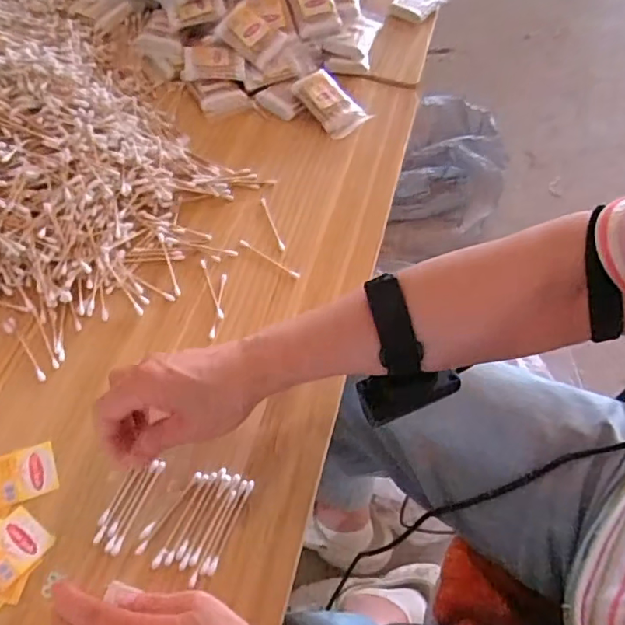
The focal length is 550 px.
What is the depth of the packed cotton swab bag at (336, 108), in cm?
70.6
